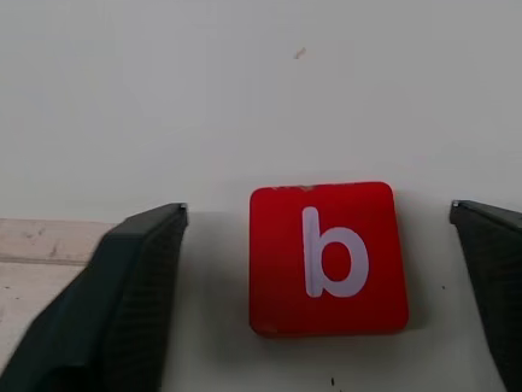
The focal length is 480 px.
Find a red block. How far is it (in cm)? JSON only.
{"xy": [327, 262], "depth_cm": 10.4}
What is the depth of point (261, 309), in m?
0.101
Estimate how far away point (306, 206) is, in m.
0.110
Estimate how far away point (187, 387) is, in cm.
10.4
